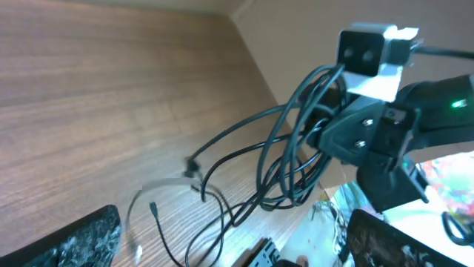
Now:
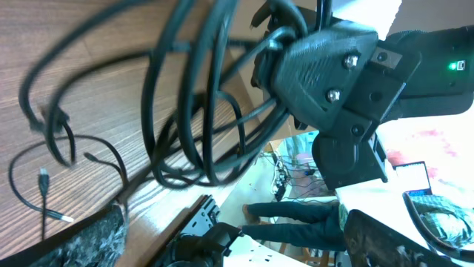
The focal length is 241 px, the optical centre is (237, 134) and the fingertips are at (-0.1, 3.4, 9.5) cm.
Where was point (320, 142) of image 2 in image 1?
[361, 173]
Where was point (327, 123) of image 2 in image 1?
[359, 161]
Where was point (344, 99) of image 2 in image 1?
[368, 144]
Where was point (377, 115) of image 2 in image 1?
[394, 152]
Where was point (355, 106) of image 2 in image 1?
[378, 148]
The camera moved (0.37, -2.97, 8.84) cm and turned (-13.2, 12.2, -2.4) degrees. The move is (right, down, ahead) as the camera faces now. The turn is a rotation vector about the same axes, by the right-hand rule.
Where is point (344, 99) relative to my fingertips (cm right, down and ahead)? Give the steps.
Match in image 1: (368, 144)
Lens distortion: small
With the camera's turn undone = (368, 144) rotated by (13.2, -12.2, 2.4) degrees = (309, 93)
Shift in x = 309 - 344 = -35 px
Pixels from centre = 309 - 237 = 72 px
Depth = (focal length * move right - pixels from centre * move ahead) / shift = (241 * 0.37 - 72 * 8.84) / (-35) = (89.17 - 636.48) / (-35) = -547.31 / (-35) = 15.6 cm
Right of the camera = (x - centre x) * depth / focal length = (344 - 237) * 15.6 / 241 = 6.9 cm
Down from the camera = (y - centre y) * depth / focal length = (99 - 134) * 15.6 / 241 = -2.3 cm
Offset = (right, down, depth) - fingertips = (6.9, -2.3, 15.6) - (-0.1, 3.4, 9.5) = (7.0, -5.7, 6.1) cm
Would closing now pinch that exact spot? no
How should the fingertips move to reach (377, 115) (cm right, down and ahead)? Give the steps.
Match in image 1: (394, 152)
Lens distortion: small
With the camera's turn undone = (394, 152) rotated by (13.2, -12.2, 2.4) degrees = (330, 102)
Shift in x = 330 - 377 = -47 px
Pixels from centre = 330 - 237 = 93 px
Depth = (focal length * move right - pixels from centre * move ahead) / shift = (241 * 0.37 - 93 * 8.84) / (-47) = (89.17 - 822.12) / (-47) = -732.95 / (-47) = 15.6 cm
Right of the camera = (x - centre x) * depth / focal length = (377 - 237) * 15.6 / 241 = 9.1 cm
Down from the camera = (y - centre y) * depth / focal length = (115 - 134) * 15.6 / 241 = -1.2 cm
Offset = (right, down, depth) - fingertips = (9.1, -1.2, 15.6) - (-0.1, 3.4, 9.5) = (9.2, -4.6, 6.1) cm
Would closing now pinch that exact spot? no
